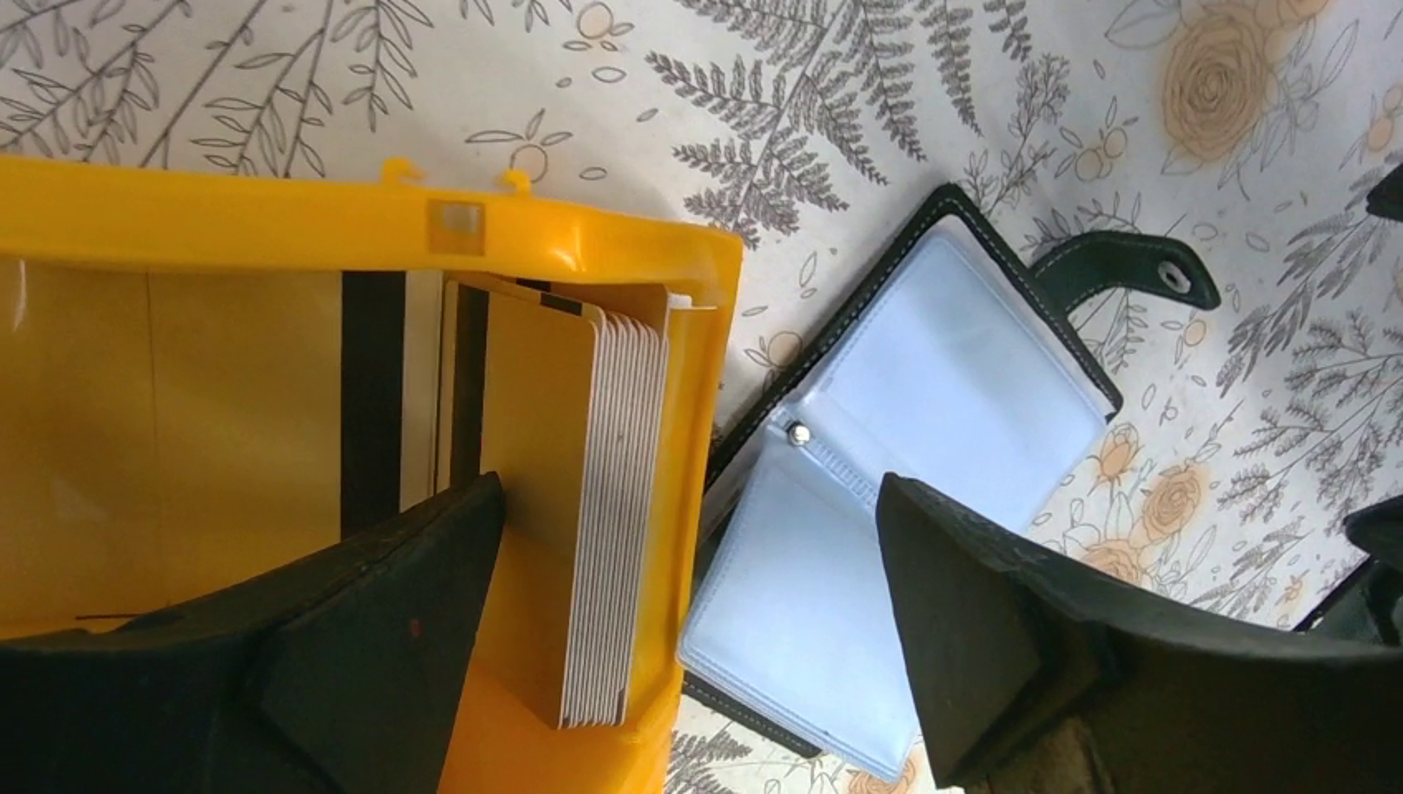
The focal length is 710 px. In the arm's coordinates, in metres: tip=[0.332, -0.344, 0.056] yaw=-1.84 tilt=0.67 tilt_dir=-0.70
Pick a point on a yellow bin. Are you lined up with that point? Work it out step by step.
Yellow bin: at (158, 503)
Where the gripper would land, going straight down: (687, 485)
Offset right in the image ~ -0.110 m
Offset up in the image ~ -0.003 m
Image right, in the arm's axes = (cos(yaw), sin(yaw)) = (cos(-1.84), sin(-1.84)) = (-0.266, -0.964)
Image up, in the arm's axes = (-sin(yaw), cos(yaw)) = (0.964, -0.266)
Move = offset right * image right + offset up * image up = -0.110 * (-0.266, -0.964) + (-0.003) * (0.964, -0.266) = (0.026, 0.107) m
Target = tip + move = (0.332, -0.344) + (0.026, 0.107) = (0.358, -0.237) m
Length of the move = sqrt(0.026**2 + 0.107**2) = 0.110 m
Lined up (within 0.02 m)? 0.110 >= 0.02, so no
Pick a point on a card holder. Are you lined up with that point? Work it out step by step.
Card holder: at (947, 389)
Where the gripper would land, going straight down: (687, 485)
Offset right in the image ~ 0.085 m
Offset up in the image ~ 0.009 m
Image right, in the arm's axes = (cos(yaw), sin(yaw)) = (cos(-1.84), sin(-1.84)) = (-0.266, -0.964)
Image up, in the arm's axes = (-sin(yaw), cos(yaw)) = (0.964, -0.266)
Move = offset right * image right + offset up * image up = 0.085 * (-0.266, -0.964) + 0.009 * (0.964, -0.266) = (-0.014, -0.084) m
Target = tip + move = (0.332, -0.344) + (-0.014, -0.084) = (0.318, -0.428) m
Length of the move = sqrt((-0.014)**2 + (-0.084)**2) = 0.085 m
Lined up (within 0.02 m)? 0.085 >= 0.02, so no
